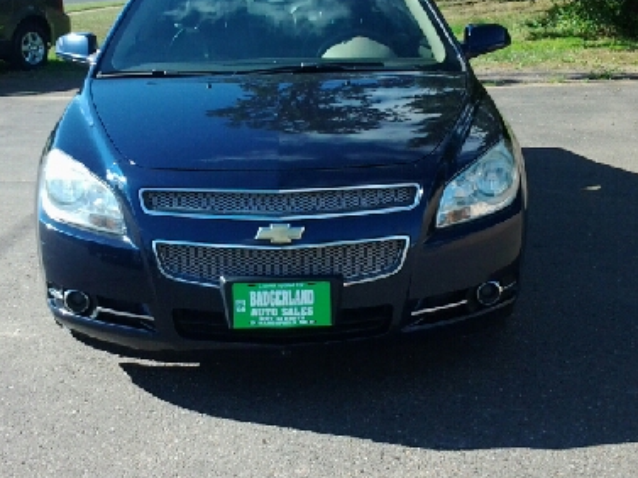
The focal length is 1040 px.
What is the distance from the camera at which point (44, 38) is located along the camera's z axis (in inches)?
602

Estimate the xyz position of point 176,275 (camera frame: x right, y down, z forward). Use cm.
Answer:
(-50, 13, 368)

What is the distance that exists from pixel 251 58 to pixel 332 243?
1.69 meters

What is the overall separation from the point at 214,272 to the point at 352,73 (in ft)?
5.05

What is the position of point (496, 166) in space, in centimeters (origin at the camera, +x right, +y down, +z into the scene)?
(69, -28, 405)

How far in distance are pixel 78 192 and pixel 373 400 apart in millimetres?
1353

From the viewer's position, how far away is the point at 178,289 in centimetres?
367

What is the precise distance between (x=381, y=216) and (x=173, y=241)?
29.1 inches

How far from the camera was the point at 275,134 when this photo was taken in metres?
4.02

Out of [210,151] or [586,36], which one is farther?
[586,36]

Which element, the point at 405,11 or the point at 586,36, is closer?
the point at 405,11

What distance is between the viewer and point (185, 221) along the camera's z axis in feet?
12.0

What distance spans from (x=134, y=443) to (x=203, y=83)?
1773mm

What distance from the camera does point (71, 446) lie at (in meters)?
3.60

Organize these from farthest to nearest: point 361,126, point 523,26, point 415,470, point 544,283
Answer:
point 523,26, point 544,283, point 361,126, point 415,470

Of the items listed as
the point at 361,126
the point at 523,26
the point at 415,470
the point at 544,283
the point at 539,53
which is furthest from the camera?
the point at 523,26

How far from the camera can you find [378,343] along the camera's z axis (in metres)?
3.81

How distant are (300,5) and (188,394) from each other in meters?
2.28

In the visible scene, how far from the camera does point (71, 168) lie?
3986mm

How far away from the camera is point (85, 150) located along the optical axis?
4.04 m

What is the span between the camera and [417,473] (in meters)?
3.39

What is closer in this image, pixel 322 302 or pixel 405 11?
pixel 322 302

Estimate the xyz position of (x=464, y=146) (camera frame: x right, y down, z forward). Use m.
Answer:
(0.56, -0.35, 4.02)
